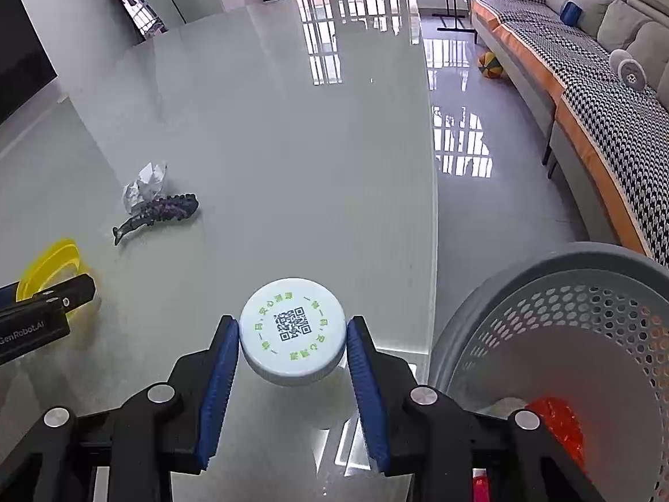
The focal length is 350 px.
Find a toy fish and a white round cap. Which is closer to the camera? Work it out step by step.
Toy fish: at (173, 206), depth ≈ 24.5 cm
White round cap: at (291, 323), depth ≈ 11.6 cm
Comparison: 11.6 < 24.5
Closer to the camera: white round cap
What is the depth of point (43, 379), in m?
0.187
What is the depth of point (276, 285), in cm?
12.5
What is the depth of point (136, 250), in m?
0.246
